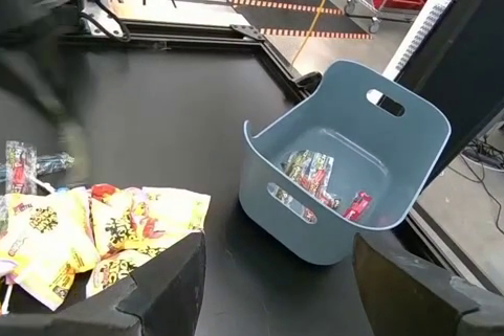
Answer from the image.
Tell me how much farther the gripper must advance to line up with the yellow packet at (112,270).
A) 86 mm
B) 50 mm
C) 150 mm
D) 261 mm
C
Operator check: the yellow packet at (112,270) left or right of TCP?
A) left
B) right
A
